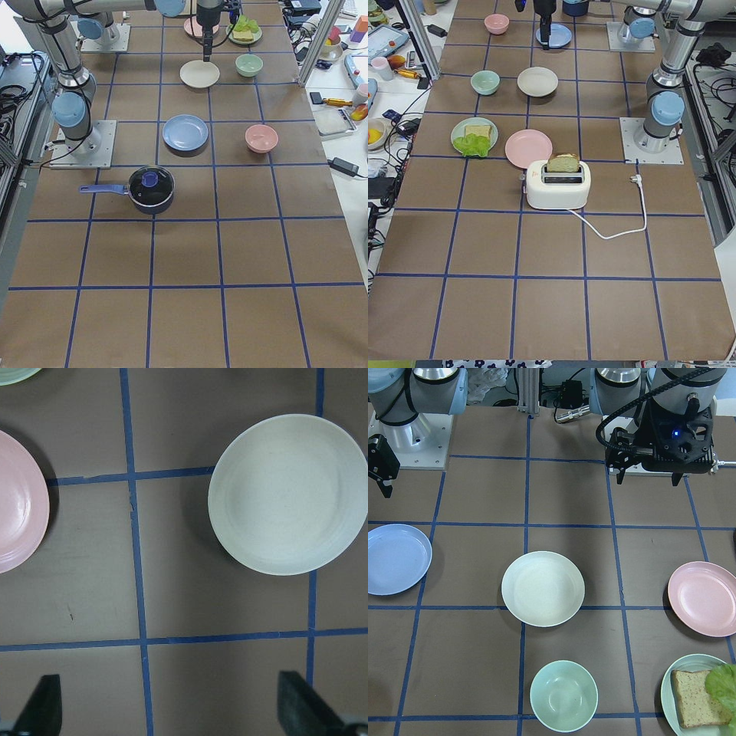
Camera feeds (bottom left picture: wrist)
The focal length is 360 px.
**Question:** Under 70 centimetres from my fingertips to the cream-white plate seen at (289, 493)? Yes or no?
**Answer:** yes

